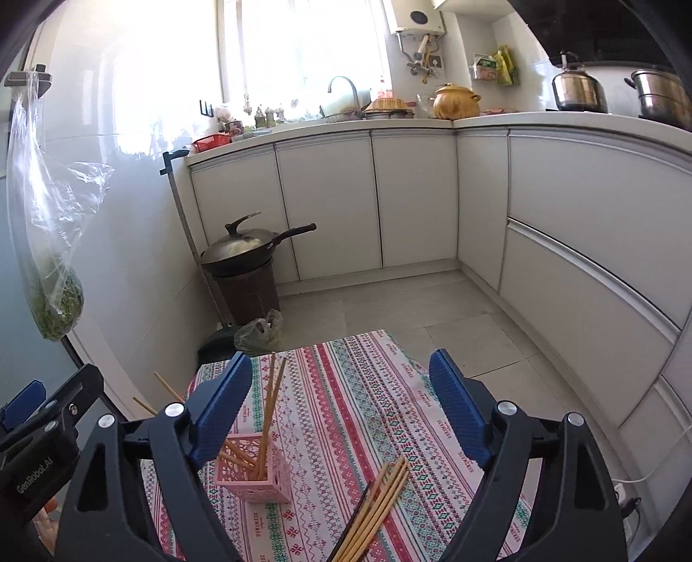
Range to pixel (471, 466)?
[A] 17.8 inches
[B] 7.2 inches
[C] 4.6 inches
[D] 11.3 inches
[D]
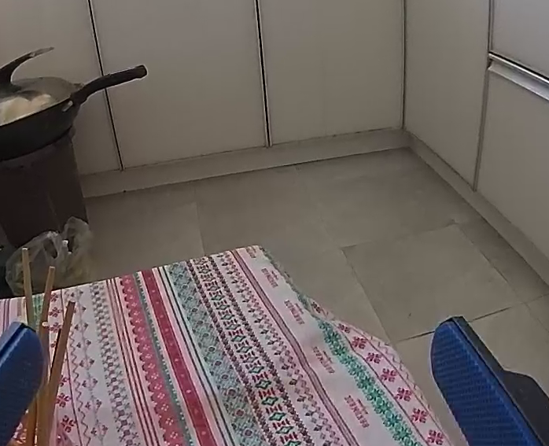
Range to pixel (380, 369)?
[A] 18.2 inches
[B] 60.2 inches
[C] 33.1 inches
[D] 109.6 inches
[A]
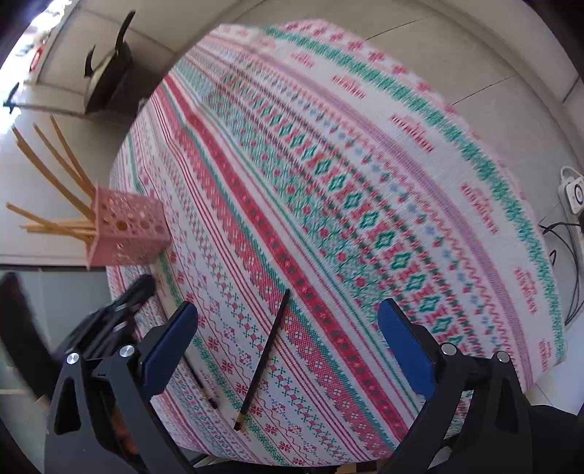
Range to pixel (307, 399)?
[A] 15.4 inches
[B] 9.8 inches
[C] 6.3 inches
[C]
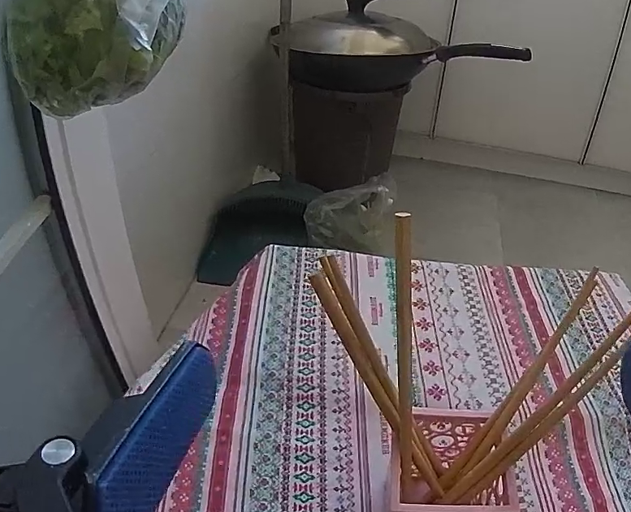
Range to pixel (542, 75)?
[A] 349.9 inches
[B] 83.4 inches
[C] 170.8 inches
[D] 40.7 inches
[D]
